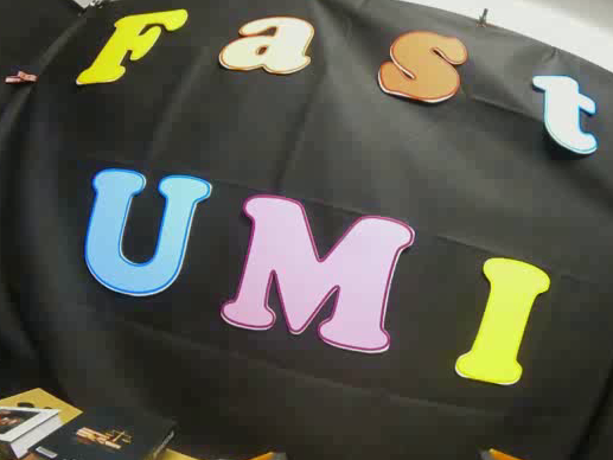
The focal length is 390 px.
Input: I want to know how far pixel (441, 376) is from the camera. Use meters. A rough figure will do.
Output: Approx. 0.73 meters.
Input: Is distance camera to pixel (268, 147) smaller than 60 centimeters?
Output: No.
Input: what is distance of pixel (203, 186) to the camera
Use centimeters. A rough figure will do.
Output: Approx. 85 centimeters.
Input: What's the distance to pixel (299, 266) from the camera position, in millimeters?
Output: Approx. 798 millimeters.
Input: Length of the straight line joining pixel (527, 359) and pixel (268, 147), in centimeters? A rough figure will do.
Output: Approx. 79 centimeters.
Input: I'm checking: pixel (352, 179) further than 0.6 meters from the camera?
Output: Yes.
